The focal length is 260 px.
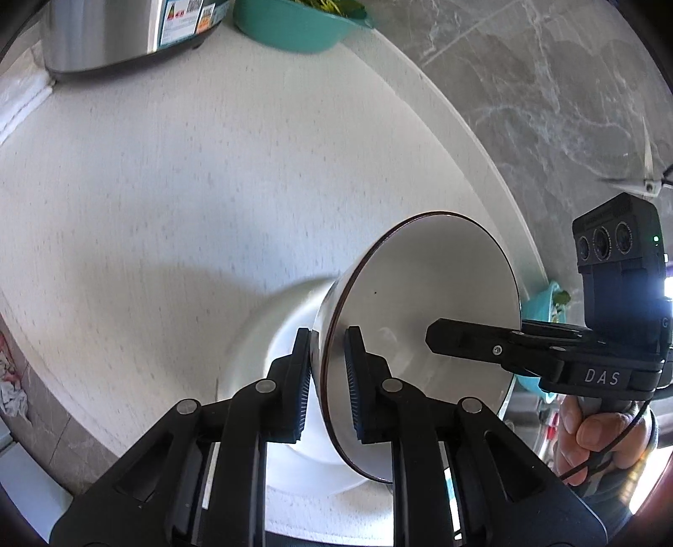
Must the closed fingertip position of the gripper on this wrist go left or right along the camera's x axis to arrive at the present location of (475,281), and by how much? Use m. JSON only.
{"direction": "right", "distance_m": 0.092}

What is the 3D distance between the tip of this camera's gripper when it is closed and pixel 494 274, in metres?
0.115

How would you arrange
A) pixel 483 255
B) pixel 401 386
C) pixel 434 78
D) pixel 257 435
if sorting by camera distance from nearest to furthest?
pixel 257 435
pixel 401 386
pixel 483 255
pixel 434 78

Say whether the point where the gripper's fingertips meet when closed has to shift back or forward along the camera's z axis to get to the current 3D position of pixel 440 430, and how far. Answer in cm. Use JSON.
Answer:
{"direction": "back", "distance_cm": 6.5}

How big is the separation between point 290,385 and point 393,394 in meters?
0.034

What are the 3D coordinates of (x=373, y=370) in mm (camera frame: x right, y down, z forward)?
(14, 34, 90)

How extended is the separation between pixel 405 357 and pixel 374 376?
0.251 feet

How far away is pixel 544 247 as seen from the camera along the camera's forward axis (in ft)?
1.278

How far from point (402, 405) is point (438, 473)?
26 millimetres

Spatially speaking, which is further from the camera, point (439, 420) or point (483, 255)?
point (483, 255)

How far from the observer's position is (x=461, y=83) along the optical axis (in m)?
0.270

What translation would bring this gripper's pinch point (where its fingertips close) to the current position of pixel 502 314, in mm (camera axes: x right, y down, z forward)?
(120, -8, 25)

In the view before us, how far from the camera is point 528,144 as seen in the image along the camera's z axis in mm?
283

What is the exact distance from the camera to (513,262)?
45.3 cm

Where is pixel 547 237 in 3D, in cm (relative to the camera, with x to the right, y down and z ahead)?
(41.4, -7.9, 37.1)

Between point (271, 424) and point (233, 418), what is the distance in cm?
1.3

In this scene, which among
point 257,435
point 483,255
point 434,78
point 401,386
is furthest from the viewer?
point 434,78

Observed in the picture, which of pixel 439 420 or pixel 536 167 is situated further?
pixel 536 167

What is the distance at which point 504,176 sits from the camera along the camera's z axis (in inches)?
13.76

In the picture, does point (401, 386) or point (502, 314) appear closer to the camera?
point (401, 386)

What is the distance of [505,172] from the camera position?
0.343 m

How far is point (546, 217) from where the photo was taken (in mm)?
348

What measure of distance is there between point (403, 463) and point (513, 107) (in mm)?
441

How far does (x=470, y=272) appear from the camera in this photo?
149 millimetres

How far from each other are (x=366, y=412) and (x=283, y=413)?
0.085 feet

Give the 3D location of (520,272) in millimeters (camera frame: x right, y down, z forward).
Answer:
(405, -13, 459)

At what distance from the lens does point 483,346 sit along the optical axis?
0.139 meters
